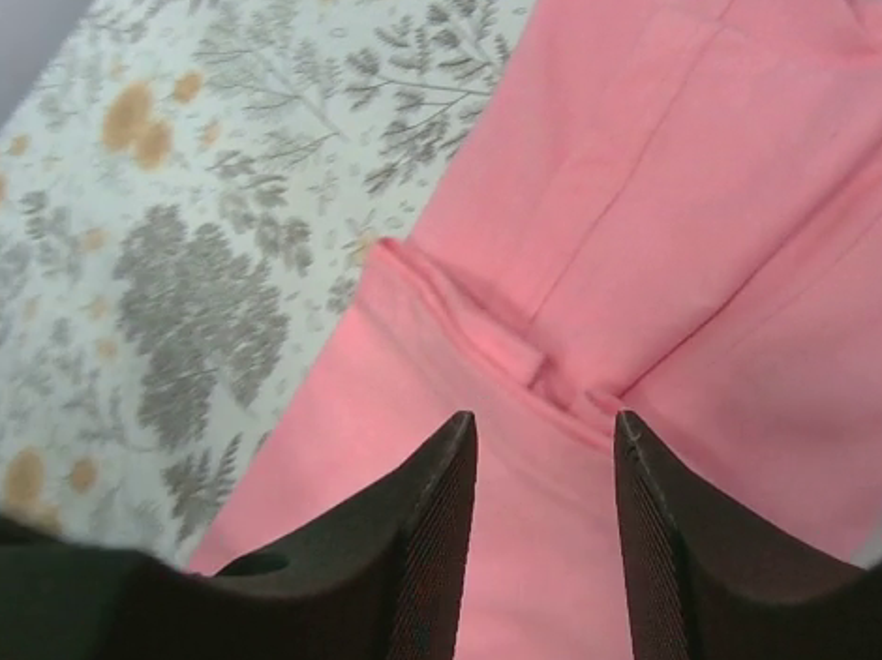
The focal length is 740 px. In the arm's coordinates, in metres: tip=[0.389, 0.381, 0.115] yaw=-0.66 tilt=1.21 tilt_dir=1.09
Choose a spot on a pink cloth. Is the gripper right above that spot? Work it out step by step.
Pink cloth: at (802, 154)
Going straight down, the gripper lands at: (682, 474)
Offset right in the picture ~ 0.047 m
Offset up in the picture ~ 0.101 m
Picture right, in the arm's axes = (cos(yaw), sin(yaw)) = (cos(-0.66), sin(-0.66)) = (0.790, -0.613)
Picture up, in the arm's axes = (-sin(yaw), cos(yaw)) = (0.613, 0.790)
Move = offset right * picture right + offset up * picture up = 0.047 * (0.790, -0.613) + 0.101 * (0.613, 0.790) = (0.099, 0.051) m
Target = tip + move = (0.389, 0.381) + (0.099, 0.051) = (0.488, 0.432) m
Distance to move = sqrt(0.099**2 + 0.051**2) = 0.111 m
Lined up (within 0.02 m)? 0.111 >= 0.02, so no
